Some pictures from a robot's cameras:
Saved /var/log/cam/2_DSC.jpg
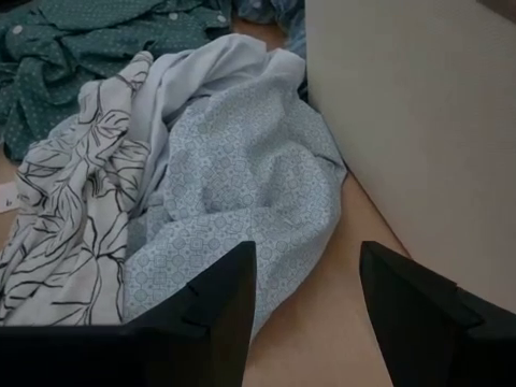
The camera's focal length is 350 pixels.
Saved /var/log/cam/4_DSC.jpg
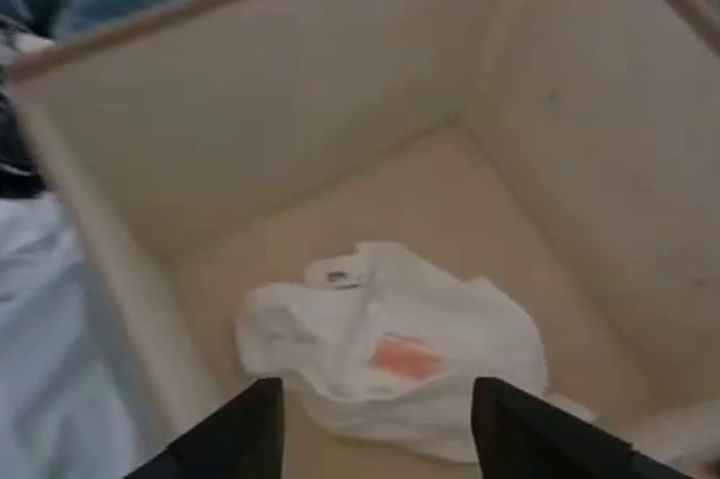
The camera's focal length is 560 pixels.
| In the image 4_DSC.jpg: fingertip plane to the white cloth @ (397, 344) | 235 mm |
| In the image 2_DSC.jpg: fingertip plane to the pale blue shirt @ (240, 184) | 132 mm |
